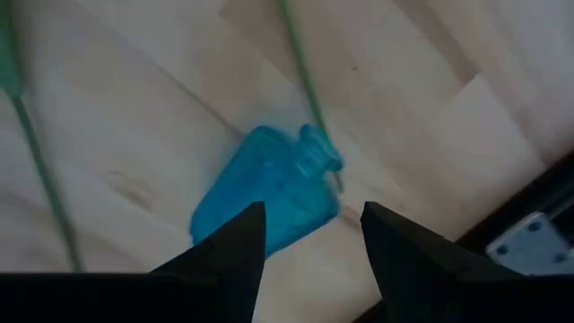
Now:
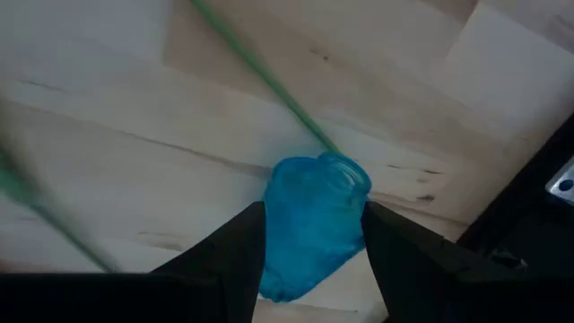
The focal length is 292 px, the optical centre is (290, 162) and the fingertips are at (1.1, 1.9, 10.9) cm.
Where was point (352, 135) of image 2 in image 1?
[345, 140]
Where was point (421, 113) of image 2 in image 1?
[406, 144]
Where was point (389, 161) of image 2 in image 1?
[365, 178]
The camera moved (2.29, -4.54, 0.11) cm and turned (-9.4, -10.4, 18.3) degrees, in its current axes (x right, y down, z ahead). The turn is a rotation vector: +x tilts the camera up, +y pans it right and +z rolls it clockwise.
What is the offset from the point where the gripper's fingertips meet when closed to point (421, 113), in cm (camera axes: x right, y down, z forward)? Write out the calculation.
In image 1: (406, 144)
Lens distortion: small
Without the rotation = (406, 144) rotated by (9.4, 10.4, -18.3) degrees = (456, 42)
Shift in y = 42 - 113 = -71 px
Pixels from centre = 42 - 162 = -120 px
Depth = (focal length · move down - pixels from centre · move ahead) / shift = (292 · (-4.54) - (-120) · 0.11) / (-71) = (-1325.68 - (-13.2)) / (-71) = -1312.48 / (-71) = 18.5 cm
Right of the camera = (x - centre x) · depth / focal length = (421 - 290) · 18.5 / 292 = 8.3 cm
Down from the camera = (y - centre y) · depth / focal length = (113 - 162) · 18.5 / 292 = -3.1 cm
From the fingertips = (right, down, depth) - fingertips = (8.3, -3.1, 18.5) - (1.1, 1.9, 10.9) = (7.2, -5.0, 7.6) cm
Would closing now pinch that exact spot? no
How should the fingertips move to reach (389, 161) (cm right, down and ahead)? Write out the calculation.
In image 1: (365, 178)
Lens distortion: small
Without the rotation = (365, 178) rotated by (9.4, 10.4, -18.3) degrees = (419, 95)
Shift in y = 95 - 161 = -66 px
Pixels from centre = 95 - 162 = -67 px
Depth = (focal length · move down - pixels from centre · move ahead) / shift = (292 · (-4.54) - (-67) · 0.11) / (-66) = (-1325.68 - (-7.37)) / (-66) = -1318.31 / (-66) = 20.0 cm
Right of the camera = (x - centre x) · depth / focal length = (389 - 290) · 20.0 / 292 = 6.8 cm
Down from the camera = (y - centre y) · depth / focal length = (161 - 162) · 20.0 / 292 = -0.1 cm
From the fingertips = (right, down, depth) - fingertips = (6.8, -0.1, 20.0) - (1.1, 1.9, 10.9) = (5.7, -2.0, 9.1) cm
Would closing now pinch that exact spot? no
